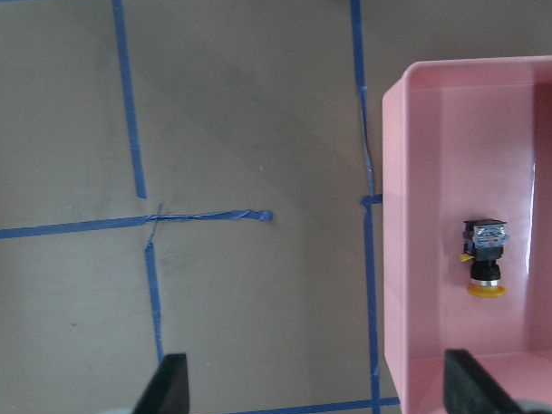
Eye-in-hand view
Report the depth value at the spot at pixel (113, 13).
About 0.417 m
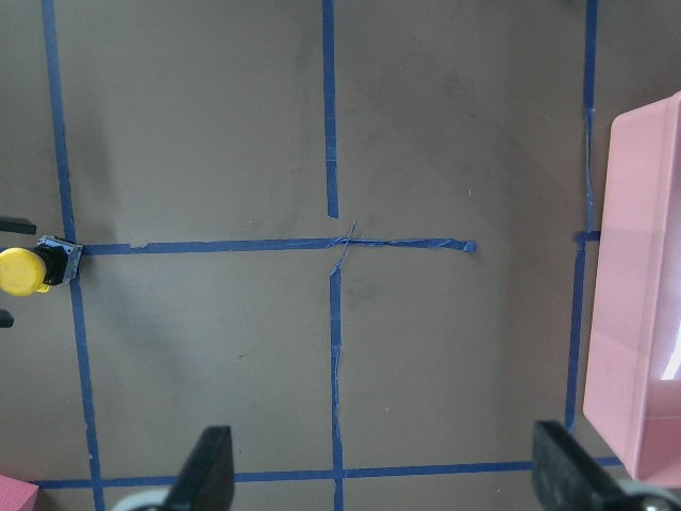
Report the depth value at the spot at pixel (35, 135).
About 0.439 m
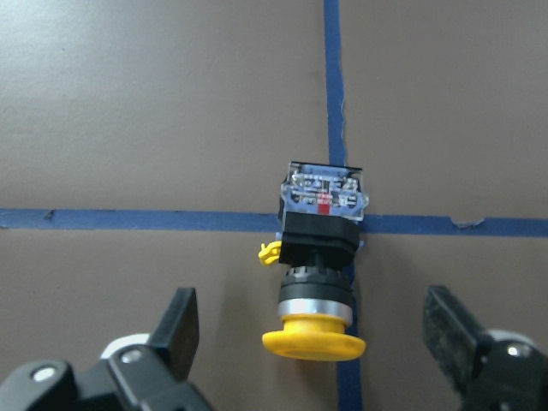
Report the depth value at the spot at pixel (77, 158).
About 0.203 m
